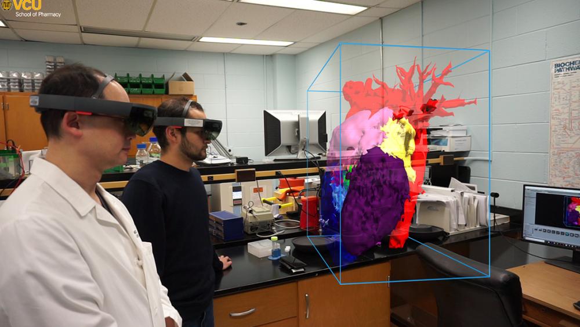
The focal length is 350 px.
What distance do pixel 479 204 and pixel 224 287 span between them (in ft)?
3.78

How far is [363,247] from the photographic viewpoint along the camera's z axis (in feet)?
4.58

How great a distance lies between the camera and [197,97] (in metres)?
5.46

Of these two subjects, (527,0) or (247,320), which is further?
(527,0)

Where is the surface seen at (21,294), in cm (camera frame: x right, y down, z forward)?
(-45, 22, 60)

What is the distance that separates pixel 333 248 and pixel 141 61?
478 centimetres

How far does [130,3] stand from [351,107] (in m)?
3.02

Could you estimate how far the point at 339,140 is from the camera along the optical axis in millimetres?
1289

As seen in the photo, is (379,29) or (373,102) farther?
(379,29)

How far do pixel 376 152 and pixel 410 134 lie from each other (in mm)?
134

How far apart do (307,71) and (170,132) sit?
440 centimetres

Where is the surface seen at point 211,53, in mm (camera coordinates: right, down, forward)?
(-1244, -1744, 5605)

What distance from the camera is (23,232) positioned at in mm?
627

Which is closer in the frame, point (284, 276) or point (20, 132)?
point (284, 276)

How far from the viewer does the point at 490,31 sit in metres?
2.87

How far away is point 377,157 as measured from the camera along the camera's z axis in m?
1.25

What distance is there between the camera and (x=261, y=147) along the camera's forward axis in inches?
239

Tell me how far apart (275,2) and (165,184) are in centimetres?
272

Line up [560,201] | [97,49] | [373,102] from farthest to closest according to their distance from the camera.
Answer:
1. [97,49]
2. [560,201]
3. [373,102]

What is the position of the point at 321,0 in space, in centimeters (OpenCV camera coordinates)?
(31, -160, 349)

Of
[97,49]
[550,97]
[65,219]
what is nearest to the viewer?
[65,219]

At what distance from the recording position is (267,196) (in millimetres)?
3953

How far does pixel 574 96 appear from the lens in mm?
2414
